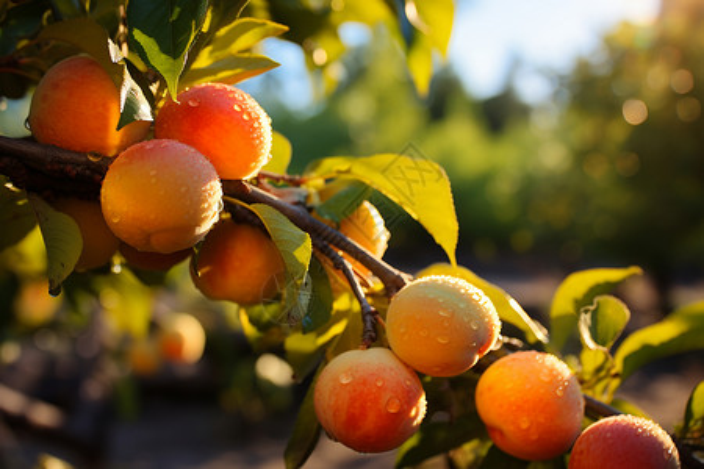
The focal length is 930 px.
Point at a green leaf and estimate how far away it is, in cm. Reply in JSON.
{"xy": [404, 189], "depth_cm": 42.6}
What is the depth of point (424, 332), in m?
0.372
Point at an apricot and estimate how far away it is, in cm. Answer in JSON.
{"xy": [82, 110], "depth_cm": 37.9}
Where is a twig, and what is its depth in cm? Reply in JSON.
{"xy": [355, 289], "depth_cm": 39.4}
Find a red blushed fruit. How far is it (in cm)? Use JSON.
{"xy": [219, 127], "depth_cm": 38.4}
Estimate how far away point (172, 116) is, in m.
0.387
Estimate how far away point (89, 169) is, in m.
0.380
